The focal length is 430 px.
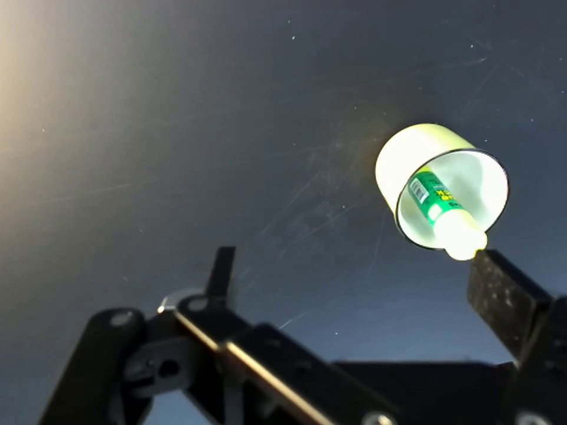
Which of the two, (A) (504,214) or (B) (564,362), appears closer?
(B) (564,362)

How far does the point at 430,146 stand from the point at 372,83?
83mm

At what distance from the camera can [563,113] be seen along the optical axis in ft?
1.38

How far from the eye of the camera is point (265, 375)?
83 mm

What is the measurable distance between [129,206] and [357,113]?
24.4 centimetres

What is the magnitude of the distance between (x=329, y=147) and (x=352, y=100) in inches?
1.94

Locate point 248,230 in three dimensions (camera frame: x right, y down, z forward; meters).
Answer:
(-0.037, 0.019, 0.456)

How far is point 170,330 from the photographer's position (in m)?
0.11

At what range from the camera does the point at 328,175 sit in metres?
0.43

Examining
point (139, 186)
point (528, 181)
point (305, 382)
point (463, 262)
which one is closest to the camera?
point (305, 382)

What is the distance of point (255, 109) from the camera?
0.40 meters

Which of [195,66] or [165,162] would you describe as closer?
[195,66]

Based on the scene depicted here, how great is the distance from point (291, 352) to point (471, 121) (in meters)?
0.39

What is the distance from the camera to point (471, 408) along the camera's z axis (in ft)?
0.27

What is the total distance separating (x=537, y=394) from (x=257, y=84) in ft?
1.15

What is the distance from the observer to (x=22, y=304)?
48.7 centimetres

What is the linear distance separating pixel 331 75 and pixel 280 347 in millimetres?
336

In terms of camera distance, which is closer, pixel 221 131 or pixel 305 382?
pixel 305 382

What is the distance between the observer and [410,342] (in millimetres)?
552

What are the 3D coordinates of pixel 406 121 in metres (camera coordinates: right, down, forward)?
(0.116, -0.086, 0.413)

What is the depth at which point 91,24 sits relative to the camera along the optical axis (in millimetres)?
353

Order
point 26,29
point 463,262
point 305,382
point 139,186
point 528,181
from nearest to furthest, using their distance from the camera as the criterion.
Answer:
point 305,382
point 26,29
point 139,186
point 528,181
point 463,262

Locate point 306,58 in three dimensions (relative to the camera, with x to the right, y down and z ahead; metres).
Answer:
(0.020, -0.135, 0.379)
